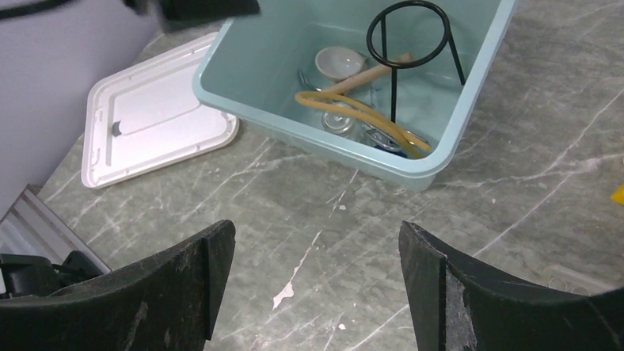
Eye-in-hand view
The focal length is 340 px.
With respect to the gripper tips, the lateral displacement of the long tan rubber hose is 69 millimetres right.
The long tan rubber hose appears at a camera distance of 393 millimetres.
